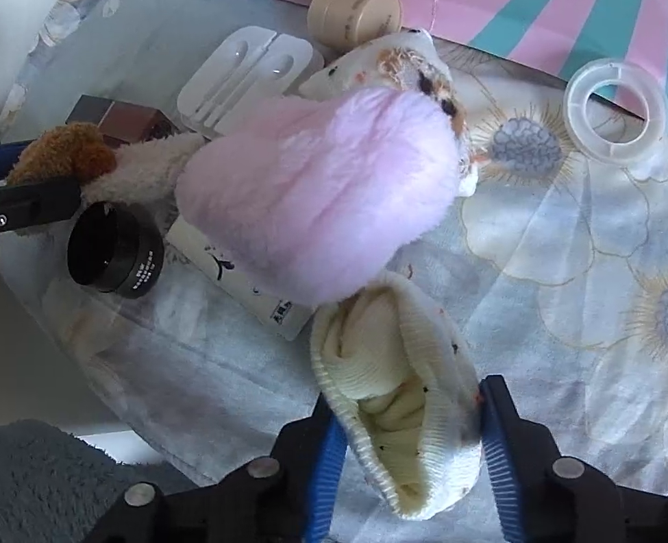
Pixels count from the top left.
**I'm trying to figure out if the spot at pixel [310, 461] or the cream speckled sock at [405, 409] is closer to the camera. Which?**
The spot at pixel [310, 461].

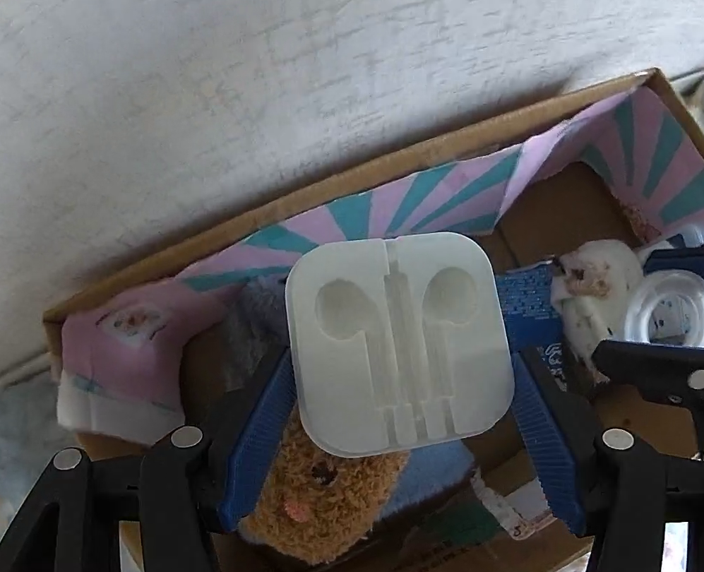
**I'm trying to figure out if the earphone case at [397, 340] or the spot at pixel [574, 571] is closer to the camera. Which?**
The earphone case at [397, 340].

